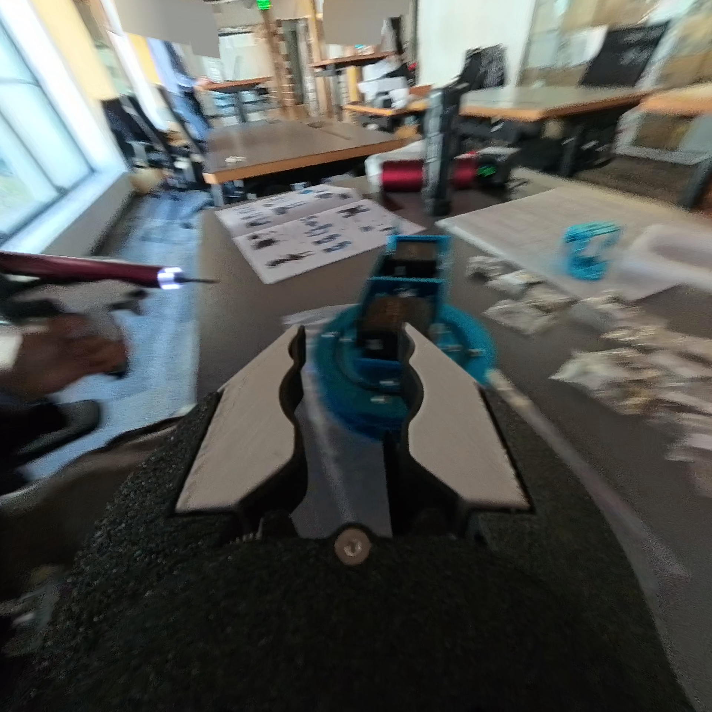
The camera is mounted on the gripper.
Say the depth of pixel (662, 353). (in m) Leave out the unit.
0.268
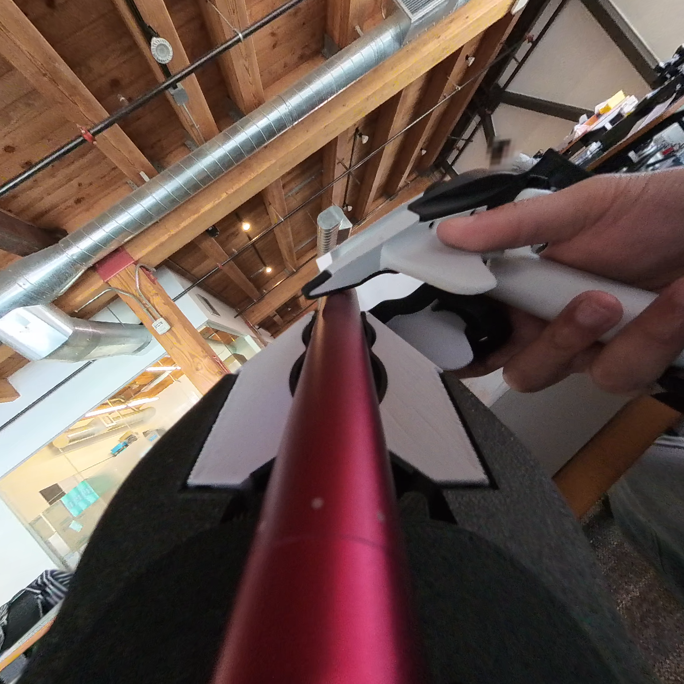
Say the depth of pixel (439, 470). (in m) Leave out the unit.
0.065
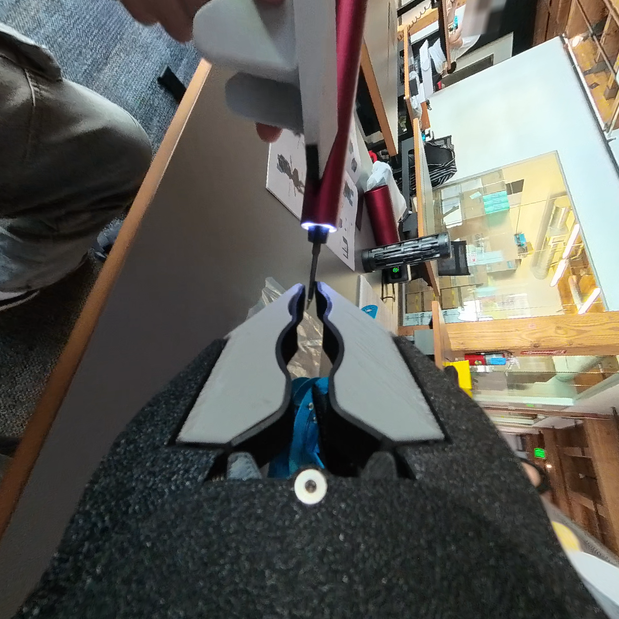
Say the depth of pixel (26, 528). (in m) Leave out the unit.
0.135
